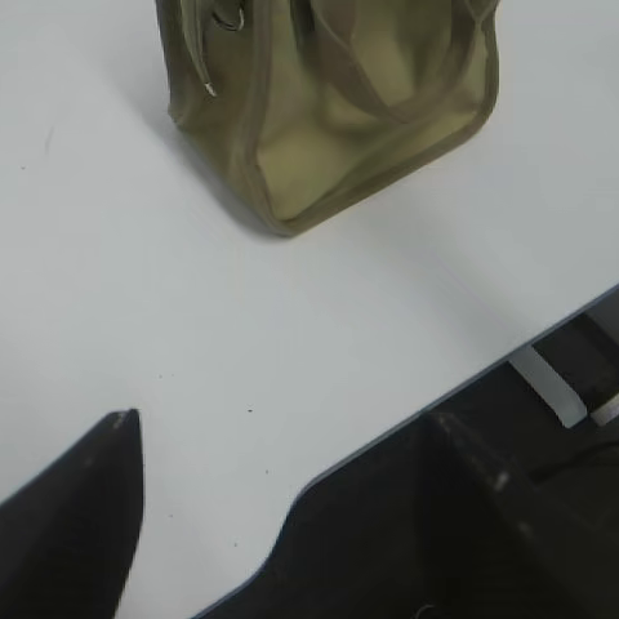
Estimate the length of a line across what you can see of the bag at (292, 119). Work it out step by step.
True span ~ 23.8 cm
Opposite edges: (172, 119), (486, 119)
Apparent span = 486 - 172 = 314 px
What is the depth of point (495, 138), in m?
0.497
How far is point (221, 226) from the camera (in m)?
0.439
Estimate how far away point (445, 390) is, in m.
0.375
